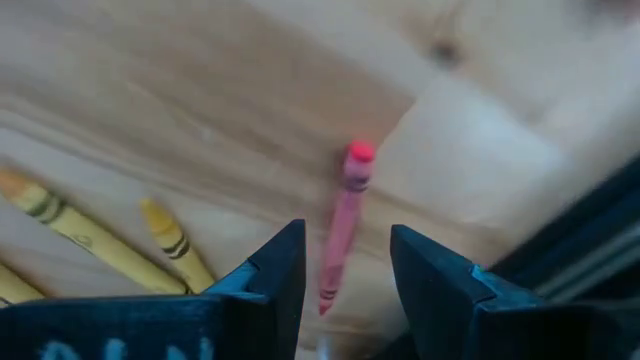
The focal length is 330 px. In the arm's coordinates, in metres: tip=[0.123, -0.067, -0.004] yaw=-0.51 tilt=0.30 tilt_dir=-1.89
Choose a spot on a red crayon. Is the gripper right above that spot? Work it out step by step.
Red crayon: at (345, 230)
Going straight down, the gripper lands at: (355, 219)
Error right in the picture ~ -0.003 m
Error up in the picture ~ -0.006 m
Picture right, in the arm's axes = (cos(yaw), sin(yaw)) = (cos(-0.51), sin(-0.51)) = (0.873, -0.488)
Picture up, in the arm's axes = (-sin(yaw), cos(yaw)) = (0.488, 0.873)
Move = error right * picture right + error up * picture up = -0.003 * (0.873, -0.488) + (-0.006) * (0.488, 0.873) = (-0.006, -0.004) m
Goal = tip + move = (0.123, -0.067) + (-0.006, -0.004) = (0.117, -0.071) m
Distance to move = sqrt((-0.006)**2 + (-0.004)**2) = 0.007 m
Lined up (within 0.02 m)? 0.007 < 0.02, so yes
